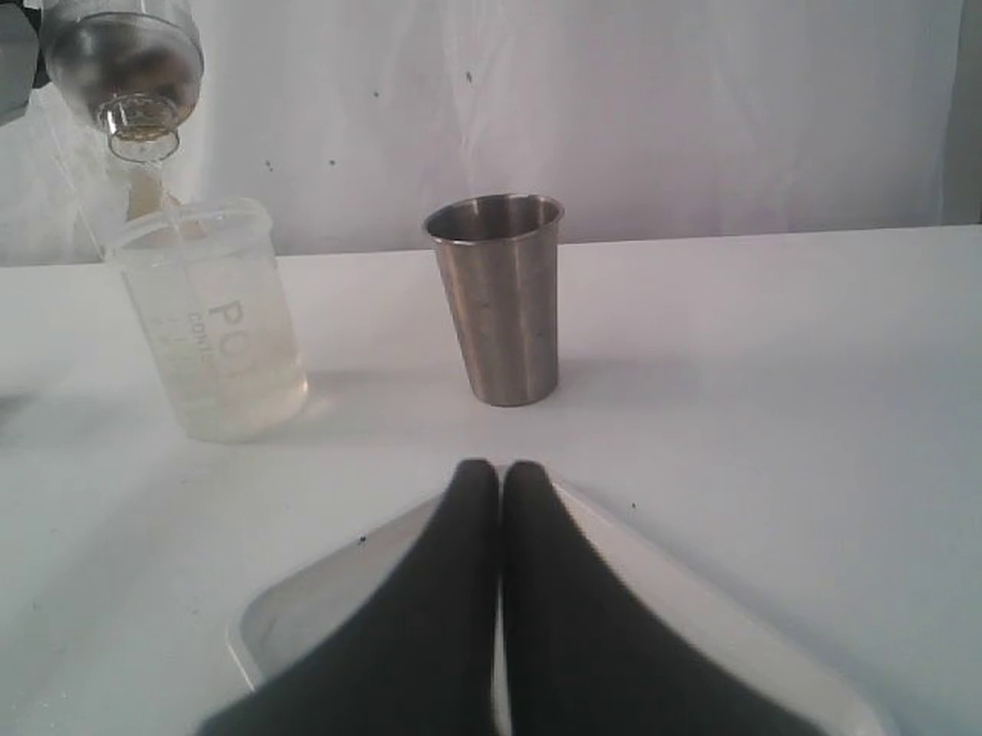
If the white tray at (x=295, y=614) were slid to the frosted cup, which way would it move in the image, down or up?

Up

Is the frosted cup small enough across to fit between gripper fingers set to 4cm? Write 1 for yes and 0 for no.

0

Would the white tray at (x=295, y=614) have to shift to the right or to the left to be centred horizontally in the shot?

Right

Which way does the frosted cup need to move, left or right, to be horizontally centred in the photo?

Right

